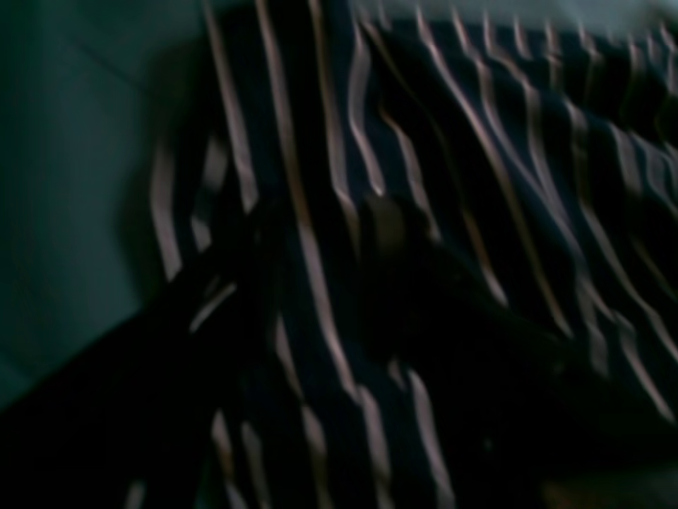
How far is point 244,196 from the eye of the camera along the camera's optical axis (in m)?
0.197

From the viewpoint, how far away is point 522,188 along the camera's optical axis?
0.232 meters

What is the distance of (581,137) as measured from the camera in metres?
0.256

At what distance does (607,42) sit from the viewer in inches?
11.37

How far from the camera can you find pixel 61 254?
17.3 cm

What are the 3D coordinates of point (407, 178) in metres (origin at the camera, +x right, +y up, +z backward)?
(0.040, 0.044, -0.222)

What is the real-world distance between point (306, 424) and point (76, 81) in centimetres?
20.5

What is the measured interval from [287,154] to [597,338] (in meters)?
0.203

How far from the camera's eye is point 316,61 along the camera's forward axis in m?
0.226

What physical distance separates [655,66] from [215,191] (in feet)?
1.113

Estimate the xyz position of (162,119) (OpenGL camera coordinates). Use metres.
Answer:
(-0.092, 0.070, -0.199)

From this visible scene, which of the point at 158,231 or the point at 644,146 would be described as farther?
the point at 644,146

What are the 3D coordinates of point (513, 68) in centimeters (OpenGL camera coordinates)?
(11.8, 12.6, -26.1)

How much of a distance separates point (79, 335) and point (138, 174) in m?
0.080

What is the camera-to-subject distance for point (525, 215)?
227 millimetres

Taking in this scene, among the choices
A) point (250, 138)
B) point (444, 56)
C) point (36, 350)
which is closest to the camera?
point (36, 350)

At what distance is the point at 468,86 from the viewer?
0.246 m

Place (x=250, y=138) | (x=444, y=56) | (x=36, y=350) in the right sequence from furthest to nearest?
(x=444, y=56)
(x=250, y=138)
(x=36, y=350)

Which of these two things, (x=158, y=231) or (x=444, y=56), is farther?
(x=444, y=56)

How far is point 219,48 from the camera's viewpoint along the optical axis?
0.216 m

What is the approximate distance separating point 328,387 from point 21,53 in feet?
0.741

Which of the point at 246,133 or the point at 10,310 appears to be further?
the point at 246,133

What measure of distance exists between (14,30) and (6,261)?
0.122 meters
